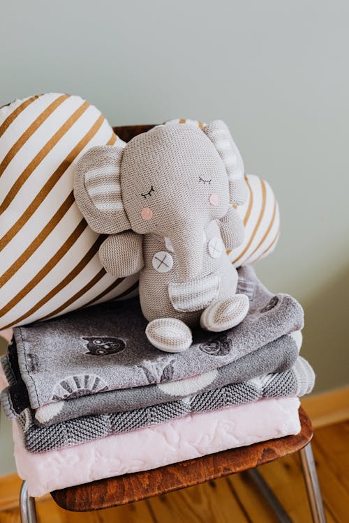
[INFO] the elephant plush toy at 170,225 distance from the pink quilted blanket at 157,445 (cm): 27
[INFO] the elephant plush toy at 170,225 estimated length (cm): 27
[INFO] width across the elephant plush toy at 170,225 (cm): 19
[INFO] depth of the elephant plush toy at 170,225 (cm): 113
